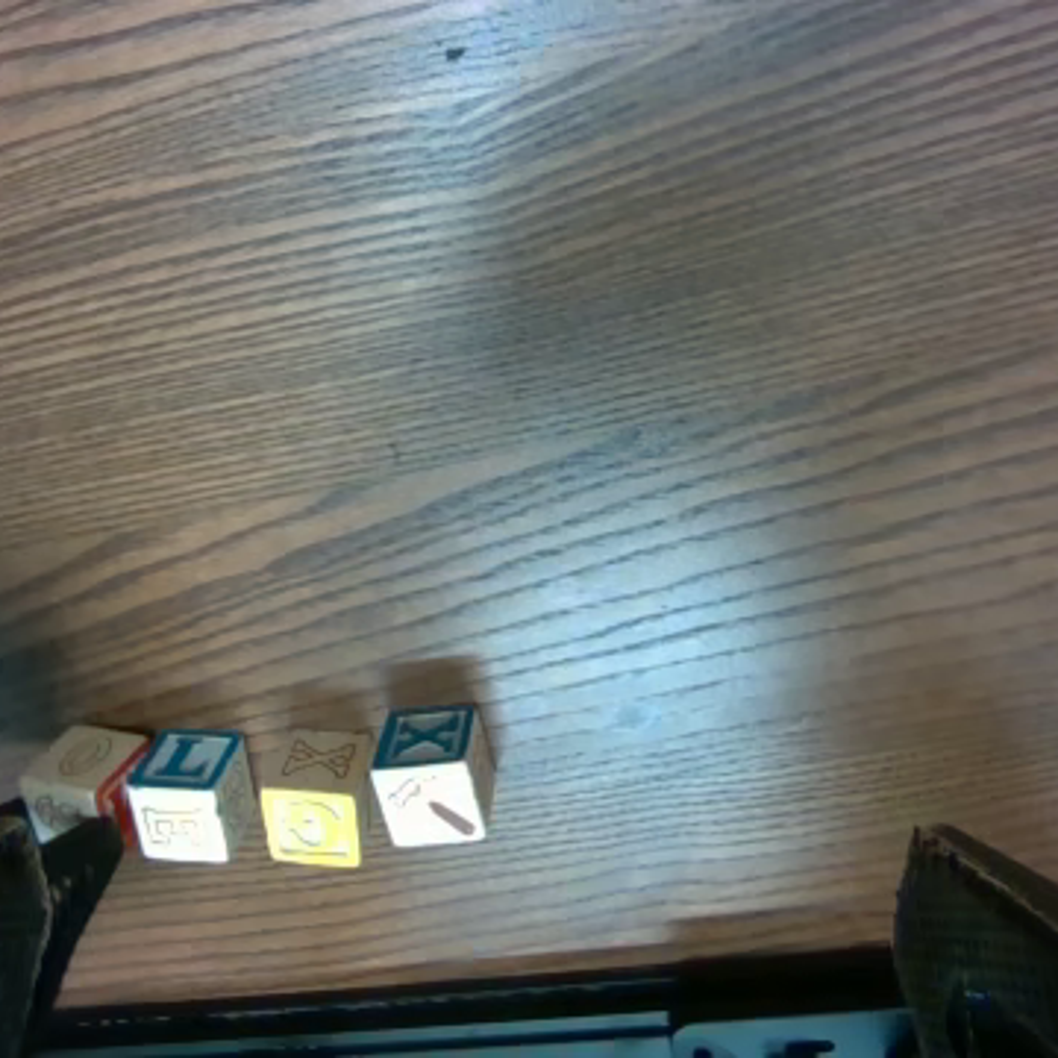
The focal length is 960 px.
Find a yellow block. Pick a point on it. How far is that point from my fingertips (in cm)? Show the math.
Where the fingertips would meet: at (463, 875), depth ≈ 9.5 cm
Yellow block: at (312, 827), depth ≈ 29.6 cm
Ahead = object depth - fingertip depth = 29.6 - 9.5 = 20.1 cm
Right of the fingertips ≈ -4.7 cm
Down from the fingertips ≈ 5.9 cm
Straight-line distance = √(ahead² + right² + down²) = √(20.1² + (-4.7)² + 5.9²) = 21.5 cm
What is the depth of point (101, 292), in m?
0.260
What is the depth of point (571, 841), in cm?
32.4
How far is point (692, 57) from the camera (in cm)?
21.6
